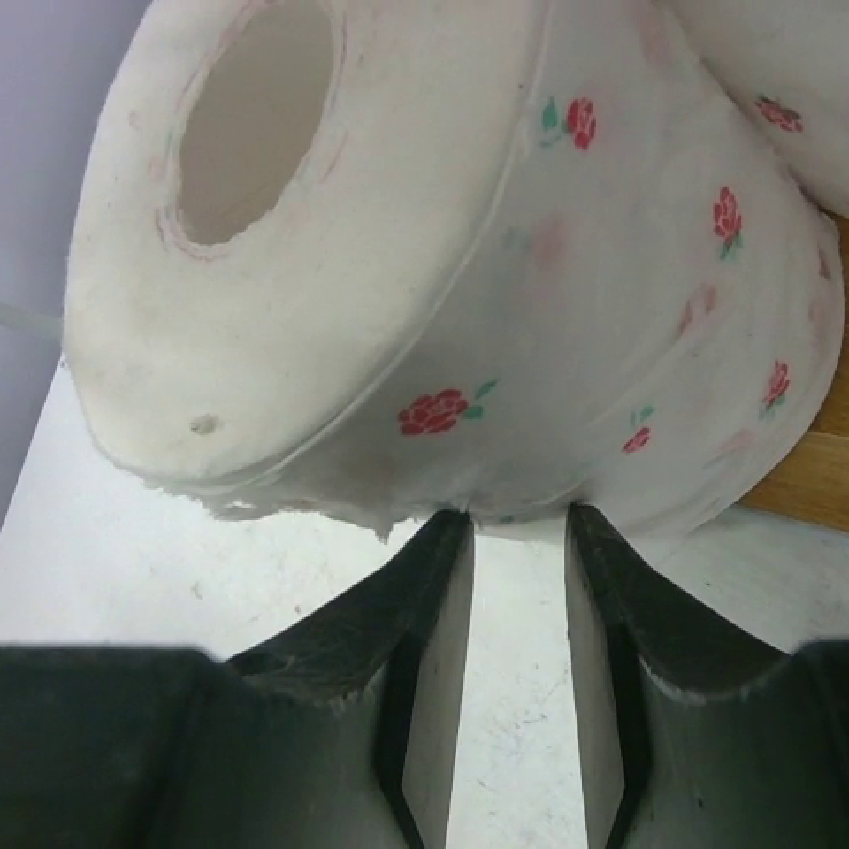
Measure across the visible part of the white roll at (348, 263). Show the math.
Physical span ≈ 14.8 cm
Opposite edges: (70, 260), (838, 270)
Span in the image = √((838 - 70)² + (270 - 260)²) = 768 px
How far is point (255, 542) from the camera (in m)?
0.311
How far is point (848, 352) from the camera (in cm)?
16.7
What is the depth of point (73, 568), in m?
0.408
